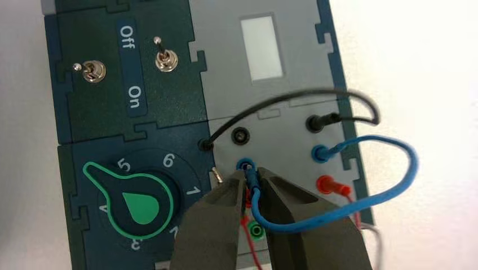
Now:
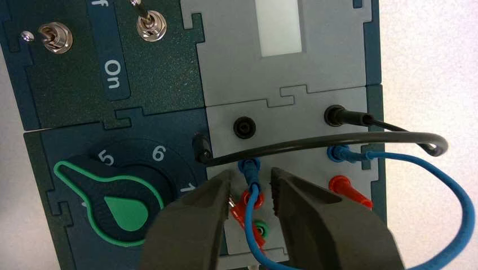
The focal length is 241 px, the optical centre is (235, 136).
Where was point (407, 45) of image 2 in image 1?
[374, 77]
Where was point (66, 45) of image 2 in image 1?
[100, 76]
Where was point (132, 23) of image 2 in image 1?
[152, 58]
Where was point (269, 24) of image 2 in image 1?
[255, 57]
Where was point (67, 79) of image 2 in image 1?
[98, 101]
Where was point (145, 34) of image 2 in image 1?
[161, 66]
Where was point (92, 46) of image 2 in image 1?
[120, 77]
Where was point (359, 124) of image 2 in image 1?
[329, 122]
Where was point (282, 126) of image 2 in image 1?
[271, 134]
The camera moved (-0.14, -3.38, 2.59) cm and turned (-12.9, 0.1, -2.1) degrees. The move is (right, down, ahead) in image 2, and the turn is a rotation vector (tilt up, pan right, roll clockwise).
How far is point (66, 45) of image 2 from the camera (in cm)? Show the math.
Same point in image 1: (100, 76)
Lens distortion: small
Corrected for the turn = (100, 76) rotated by (12.9, -0.1, 2.1) degrees = (91, 8)
Parallax in y = 8 - 45 = -37 px
Pixels from centre = 8 - 136 = -128 px
Depth = (focal length × move down - pixels from centre × move ahead) / parallax = (241 × (-3.38) - (-128) × 2.59) / (-37) = (-814.58 - (-331.52)) / (-37) = -483.06 / (-37) = 13.1 cm
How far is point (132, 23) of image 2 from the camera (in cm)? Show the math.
Same point in image 1: (152, 58)
Lens distortion: small
Corrected for the turn = (152, 58) rotated by (12.9, -0.1, 2.1) degrees = (147, -11)
Parallax in y = -11 - 23 = -34 px
Pixels from centre = -11 - 136 = -147 px
Depth = (focal length × move down - pixels from centre × move ahead) / parallax = (241 × (-3.38) - (-147) × 2.59) / (-34) = (-814.58 - (-380.73)) / (-34) = -433.85 / (-34) = 12.8 cm
